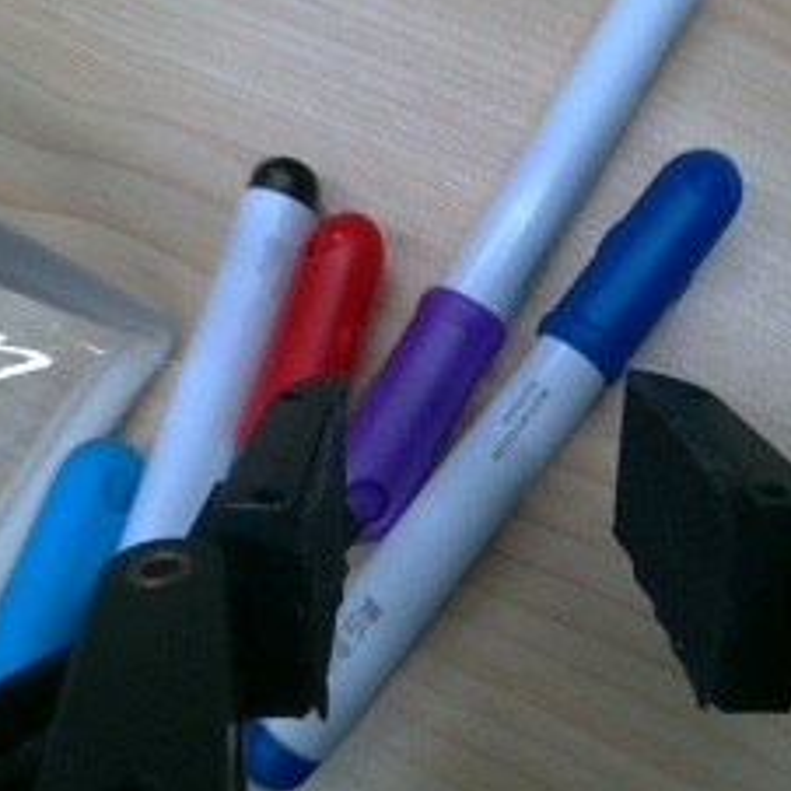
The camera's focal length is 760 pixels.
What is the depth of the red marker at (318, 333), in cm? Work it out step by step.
True span ≈ 1.6 cm
Edge pixels: (277, 318), (359, 348)
Span in the image = √((359 - 277)² + (348 - 318)²) = 87 px
Distance from the camera = focal length · true span / span in the image = 760 · 1.6 / 87 = 14.0 cm
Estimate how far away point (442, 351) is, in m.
0.13
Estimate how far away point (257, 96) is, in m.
0.17
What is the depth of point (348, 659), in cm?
12.6
